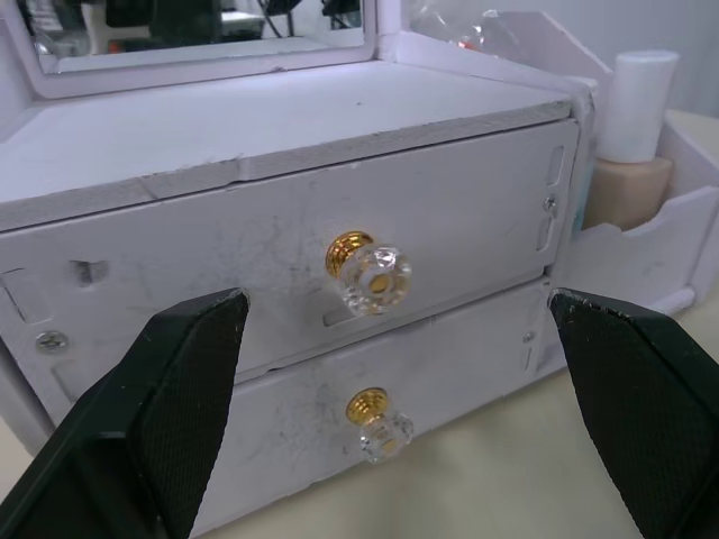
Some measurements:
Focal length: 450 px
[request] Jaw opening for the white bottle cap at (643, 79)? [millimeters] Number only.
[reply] 28
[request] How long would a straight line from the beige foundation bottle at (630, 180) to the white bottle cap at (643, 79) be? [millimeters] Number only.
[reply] 48
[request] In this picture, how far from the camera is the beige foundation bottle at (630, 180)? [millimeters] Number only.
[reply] 198
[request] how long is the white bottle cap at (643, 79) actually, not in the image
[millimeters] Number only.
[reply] 52
